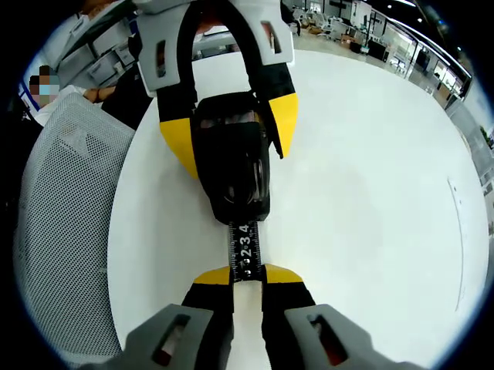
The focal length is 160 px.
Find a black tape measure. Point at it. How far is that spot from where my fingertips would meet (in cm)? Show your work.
Where the fingertips would meet: at (253, 265), depth ~ 12.5 cm
Black tape measure: at (244, 234), depth ~ 12.4 cm
Forward = object depth - fingertip depth = 12.4 - 12.5 = -0.1 cm
Right of the fingertips ~ -0.8 cm
Down from the fingertips ~ -2.8 cm
Distance = sqrt(forward**2 + right**2 + down**2) = sqrt((-0.1)**2 + (-0.8)**2 + (-2.8)**2) = 2.9 cm
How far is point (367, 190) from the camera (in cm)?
14.2
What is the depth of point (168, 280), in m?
0.124
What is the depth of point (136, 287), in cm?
12.0
